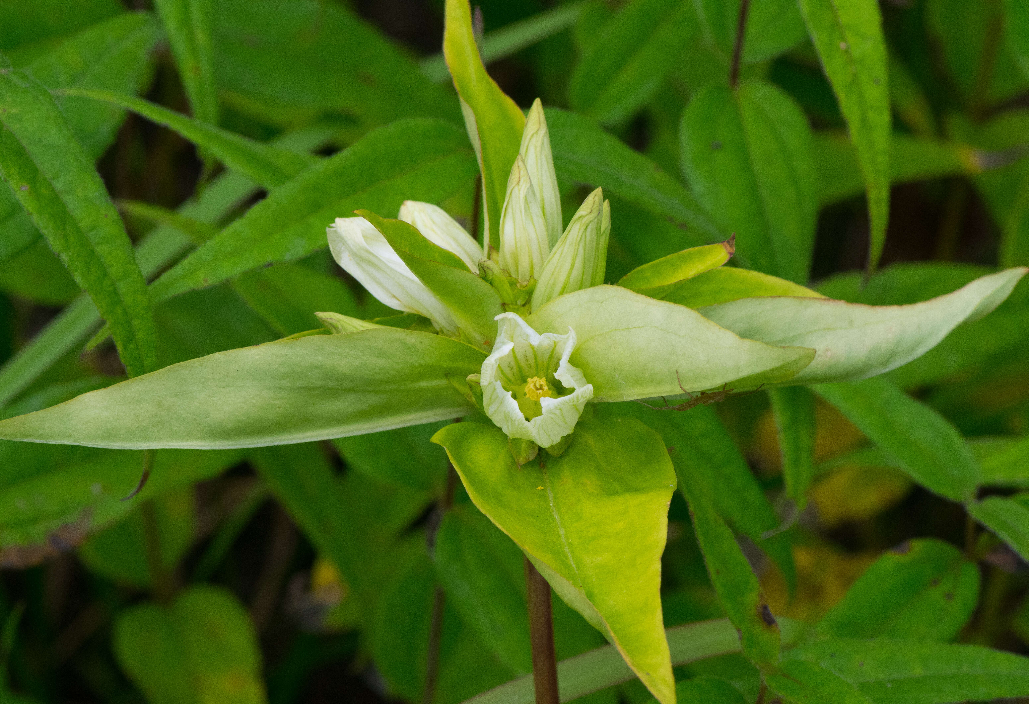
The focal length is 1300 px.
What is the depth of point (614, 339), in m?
0.19
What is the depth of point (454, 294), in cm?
19.4
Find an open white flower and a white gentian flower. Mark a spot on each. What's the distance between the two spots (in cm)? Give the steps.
Open white flower: at (533, 382), depth ≈ 20.1 cm
White gentian flower: at (542, 169), depth ≈ 20.5 cm
Gap in the image plane ≈ 3.4 cm
Depth gap = 20.5 − 20.1 = 0.4 cm
Distance = √(gap in the image plane² + depth gap²) = √(3.4² + 0.4²) = 3.4 cm
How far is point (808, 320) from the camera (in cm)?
18.7
